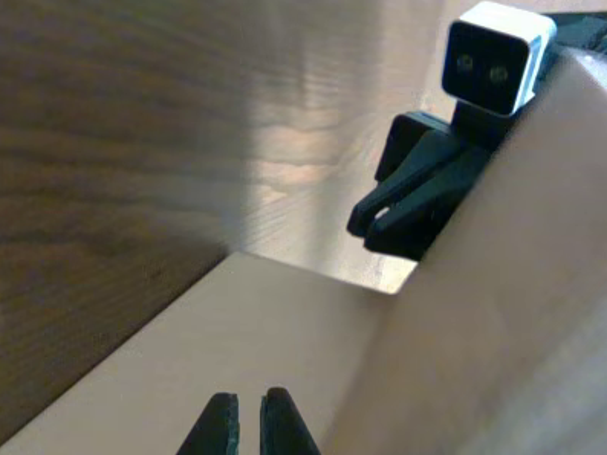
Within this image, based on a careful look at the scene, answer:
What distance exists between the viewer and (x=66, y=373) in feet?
0.608

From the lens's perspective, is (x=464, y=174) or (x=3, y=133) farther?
(x=464, y=174)

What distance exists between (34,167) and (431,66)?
95.5 centimetres

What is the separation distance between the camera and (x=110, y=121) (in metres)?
0.178

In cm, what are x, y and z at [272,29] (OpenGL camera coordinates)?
(-1.9, 11.6, -29.3)

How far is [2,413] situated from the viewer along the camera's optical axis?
15.7 cm

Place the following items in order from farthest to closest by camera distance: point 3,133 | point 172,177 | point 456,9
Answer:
point 456,9
point 172,177
point 3,133

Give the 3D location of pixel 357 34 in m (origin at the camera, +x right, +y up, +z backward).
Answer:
(0.047, 0.175, -0.462)

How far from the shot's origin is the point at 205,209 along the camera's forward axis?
266mm

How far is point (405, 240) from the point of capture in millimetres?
248

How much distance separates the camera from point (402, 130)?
28.0cm

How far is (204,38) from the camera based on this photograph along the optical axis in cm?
22.5

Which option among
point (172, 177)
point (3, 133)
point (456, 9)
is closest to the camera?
point (3, 133)

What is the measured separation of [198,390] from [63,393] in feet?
0.177

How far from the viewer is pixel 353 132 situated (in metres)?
0.539

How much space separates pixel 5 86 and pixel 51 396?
116 mm

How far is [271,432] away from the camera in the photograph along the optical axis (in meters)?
0.074

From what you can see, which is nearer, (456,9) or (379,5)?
(379,5)

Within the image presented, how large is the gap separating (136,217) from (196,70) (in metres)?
0.073

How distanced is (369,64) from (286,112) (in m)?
0.224

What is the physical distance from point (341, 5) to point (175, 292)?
275 mm

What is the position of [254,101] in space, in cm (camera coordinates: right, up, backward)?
(-2.9, 7.4, -29.1)

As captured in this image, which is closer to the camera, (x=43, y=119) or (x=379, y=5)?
(x=43, y=119)
